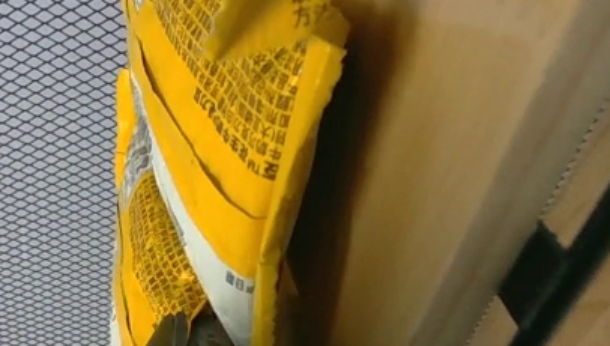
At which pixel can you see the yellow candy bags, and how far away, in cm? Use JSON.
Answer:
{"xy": [214, 109], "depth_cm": 10.4}

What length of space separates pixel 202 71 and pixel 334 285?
40 millimetres

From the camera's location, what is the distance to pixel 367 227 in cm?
9.0

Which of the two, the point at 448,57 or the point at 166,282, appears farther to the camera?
the point at 166,282

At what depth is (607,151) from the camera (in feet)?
0.845

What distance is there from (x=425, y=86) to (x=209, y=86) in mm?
41

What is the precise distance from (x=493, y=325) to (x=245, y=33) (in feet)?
0.855

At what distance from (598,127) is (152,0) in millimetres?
195

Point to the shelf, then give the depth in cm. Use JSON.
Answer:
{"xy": [452, 109], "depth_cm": 7.0}

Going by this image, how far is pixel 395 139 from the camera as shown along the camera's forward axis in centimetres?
8.2

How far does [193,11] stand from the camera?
10.9 cm

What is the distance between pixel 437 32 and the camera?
2.89 inches

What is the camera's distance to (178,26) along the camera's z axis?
114mm

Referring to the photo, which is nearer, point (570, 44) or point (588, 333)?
point (570, 44)

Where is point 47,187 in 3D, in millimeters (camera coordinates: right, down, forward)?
(-95, 5, 229)

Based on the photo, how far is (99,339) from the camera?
0.914 feet

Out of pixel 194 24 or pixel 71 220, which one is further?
pixel 71 220

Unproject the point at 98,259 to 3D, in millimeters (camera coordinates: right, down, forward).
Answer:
(-84, 35, 254)

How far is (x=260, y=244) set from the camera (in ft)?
0.330
